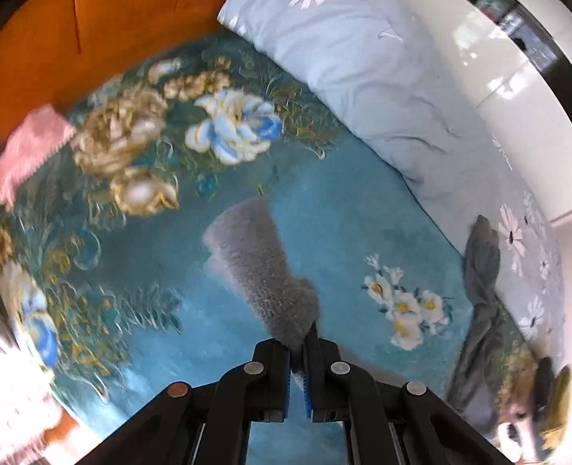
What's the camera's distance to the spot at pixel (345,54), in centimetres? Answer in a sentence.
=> The range from the camera to the spot at pixel (345,54) is 42.6 centimetres.
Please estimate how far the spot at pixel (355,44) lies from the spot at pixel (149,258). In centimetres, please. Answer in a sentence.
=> The spot at pixel (149,258) lies at a distance from the spot at pixel (355,44) of about 58.1 centimetres.
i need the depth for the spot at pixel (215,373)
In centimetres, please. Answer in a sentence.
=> Relative to the camera, the spot at pixel (215,373) sits at a depth of 27.1 centimetres.
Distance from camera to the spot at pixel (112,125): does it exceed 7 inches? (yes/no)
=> Yes.
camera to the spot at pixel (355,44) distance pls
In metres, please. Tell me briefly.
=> The depth of the spot at pixel (355,44) is 0.413 metres.
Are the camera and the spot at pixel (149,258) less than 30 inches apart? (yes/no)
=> Yes.
